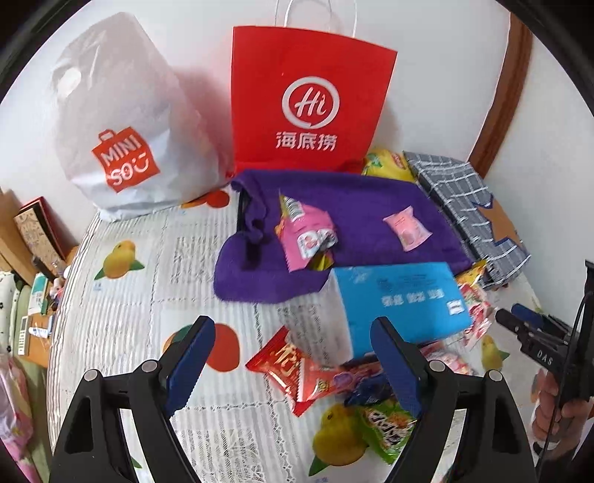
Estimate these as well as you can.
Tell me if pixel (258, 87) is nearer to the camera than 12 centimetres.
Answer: no
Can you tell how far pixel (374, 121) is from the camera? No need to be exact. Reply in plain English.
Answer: The camera is 30 centimetres from pixel (374, 121).
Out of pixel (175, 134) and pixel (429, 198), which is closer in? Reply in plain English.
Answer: Pixel (175, 134), by the look of it.
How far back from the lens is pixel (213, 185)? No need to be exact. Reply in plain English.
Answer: Roughly 35 centimetres.
